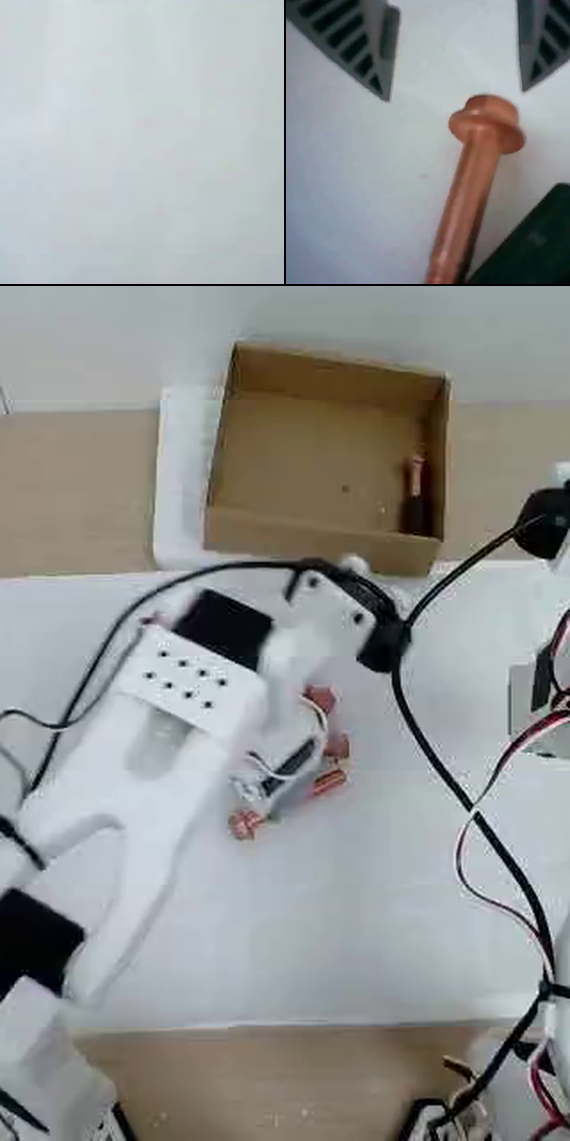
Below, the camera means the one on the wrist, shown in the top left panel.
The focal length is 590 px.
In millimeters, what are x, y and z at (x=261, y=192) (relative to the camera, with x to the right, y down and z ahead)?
(48, 20, 235)

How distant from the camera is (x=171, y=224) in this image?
0.780 ft

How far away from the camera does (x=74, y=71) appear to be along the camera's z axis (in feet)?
0.76

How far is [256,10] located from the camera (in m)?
0.23

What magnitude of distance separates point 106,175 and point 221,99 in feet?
0.18

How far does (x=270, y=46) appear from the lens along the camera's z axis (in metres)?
0.23

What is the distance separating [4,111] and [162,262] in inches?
3.45

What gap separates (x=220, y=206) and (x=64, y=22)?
9.6cm

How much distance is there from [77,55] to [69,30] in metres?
0.01

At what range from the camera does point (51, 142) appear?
236mm

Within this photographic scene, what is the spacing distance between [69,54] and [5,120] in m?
0.04

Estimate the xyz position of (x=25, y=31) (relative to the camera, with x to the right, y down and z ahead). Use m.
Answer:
(-0.046, -0.043, 0.232)

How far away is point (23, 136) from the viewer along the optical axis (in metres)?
0.24

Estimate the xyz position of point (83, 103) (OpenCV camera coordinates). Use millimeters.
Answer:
(-23, -15, 234)

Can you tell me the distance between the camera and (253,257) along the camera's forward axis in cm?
23.8

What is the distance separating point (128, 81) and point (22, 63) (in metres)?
0.04

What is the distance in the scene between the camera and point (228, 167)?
23.4 cm

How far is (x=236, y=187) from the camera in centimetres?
23.5
